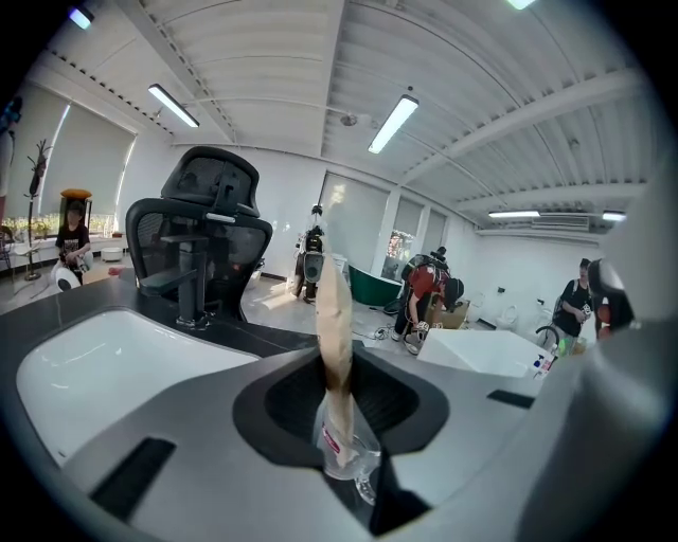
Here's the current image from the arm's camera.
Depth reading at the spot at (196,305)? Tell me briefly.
0.26 meters, roughly.
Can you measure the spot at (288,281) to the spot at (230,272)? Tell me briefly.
Looks like 2.55 meters.
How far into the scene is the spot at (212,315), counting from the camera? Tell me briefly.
Roughly 0.31 meters.
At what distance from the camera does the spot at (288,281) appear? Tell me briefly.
It's about 3.03 meters away.
